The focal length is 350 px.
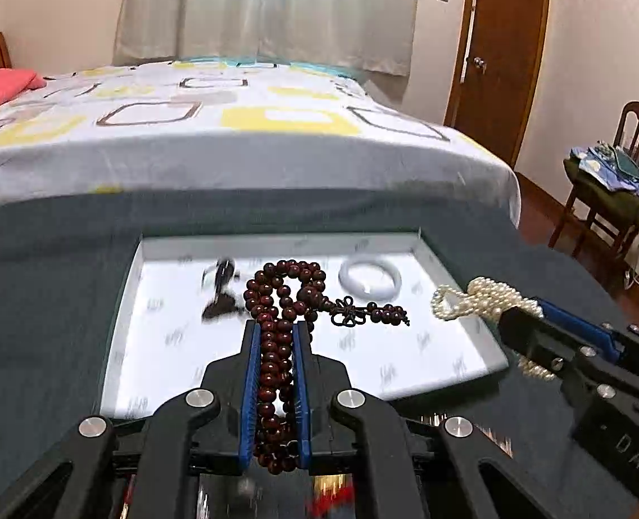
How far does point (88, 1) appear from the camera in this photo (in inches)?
46.11

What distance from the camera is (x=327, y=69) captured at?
1678 mm

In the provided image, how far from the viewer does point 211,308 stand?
0.966 feet

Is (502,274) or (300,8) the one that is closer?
(502,274)

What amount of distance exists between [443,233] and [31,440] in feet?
1.809

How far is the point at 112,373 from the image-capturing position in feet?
0.687

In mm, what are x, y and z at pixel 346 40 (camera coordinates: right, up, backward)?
(179, 1172, -1597)

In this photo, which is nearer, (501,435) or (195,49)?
(501,435)

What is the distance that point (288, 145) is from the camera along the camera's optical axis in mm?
542

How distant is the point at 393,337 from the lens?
308 mm

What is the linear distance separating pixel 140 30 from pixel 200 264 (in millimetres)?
1737

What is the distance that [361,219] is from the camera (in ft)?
1.648

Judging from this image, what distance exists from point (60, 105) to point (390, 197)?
2.998 ft

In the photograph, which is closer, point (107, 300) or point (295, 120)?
point (107, 300)

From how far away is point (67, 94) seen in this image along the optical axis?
83.4 cm

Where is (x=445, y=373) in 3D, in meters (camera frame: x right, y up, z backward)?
(0.113, -0.099, -0.280)

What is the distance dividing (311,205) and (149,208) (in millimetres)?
239

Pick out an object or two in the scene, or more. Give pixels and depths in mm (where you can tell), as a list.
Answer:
- white tray (457, 356): 297 mm
- brown bead string (277, 368)
